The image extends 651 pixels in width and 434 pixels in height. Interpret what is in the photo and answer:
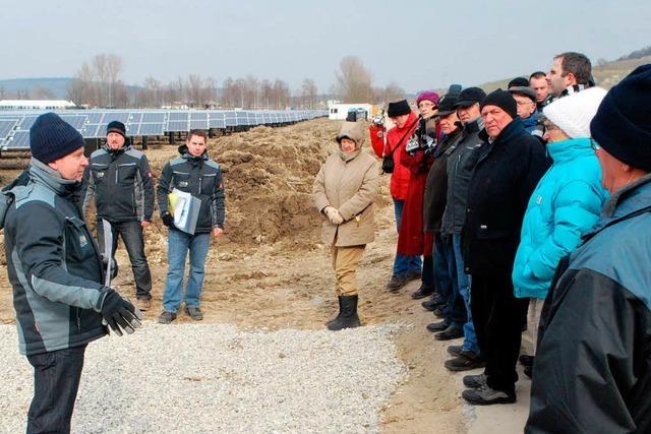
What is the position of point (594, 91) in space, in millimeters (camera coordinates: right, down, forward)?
(1444, -671, 3256)

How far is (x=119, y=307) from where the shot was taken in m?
3.09

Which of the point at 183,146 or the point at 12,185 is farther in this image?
the point at 183,146

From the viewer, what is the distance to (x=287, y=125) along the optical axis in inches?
2115

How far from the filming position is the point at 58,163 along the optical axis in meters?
3.28

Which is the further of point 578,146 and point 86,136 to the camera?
point 86,136

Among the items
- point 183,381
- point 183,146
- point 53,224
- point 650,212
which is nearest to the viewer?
point 650,212

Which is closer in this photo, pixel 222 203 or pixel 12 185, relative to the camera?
pixel 12 185

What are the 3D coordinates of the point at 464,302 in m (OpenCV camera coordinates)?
(1.25, 0.77, 5.46)

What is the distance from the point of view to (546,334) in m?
1.72

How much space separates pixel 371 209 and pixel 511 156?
106 inches

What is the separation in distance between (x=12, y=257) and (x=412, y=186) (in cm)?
448

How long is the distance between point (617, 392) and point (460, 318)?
411 centimetres

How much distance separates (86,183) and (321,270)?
4072 mm

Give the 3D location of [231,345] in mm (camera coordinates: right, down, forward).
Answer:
(-986, 1344, 6359)

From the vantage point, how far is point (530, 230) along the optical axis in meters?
3.51

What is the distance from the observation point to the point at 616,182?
1795mm

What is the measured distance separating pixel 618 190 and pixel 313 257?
950 centimetres

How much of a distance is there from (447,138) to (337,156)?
1.34 meters

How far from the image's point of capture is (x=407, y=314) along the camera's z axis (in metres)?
6.89

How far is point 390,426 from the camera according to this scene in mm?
4395

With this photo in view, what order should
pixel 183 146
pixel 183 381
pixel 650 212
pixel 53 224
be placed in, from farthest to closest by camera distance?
1. pixel 183 146
2. pixel 183 381
3. pixel 53 224
4. pixel 650 212

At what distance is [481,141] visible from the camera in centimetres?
509
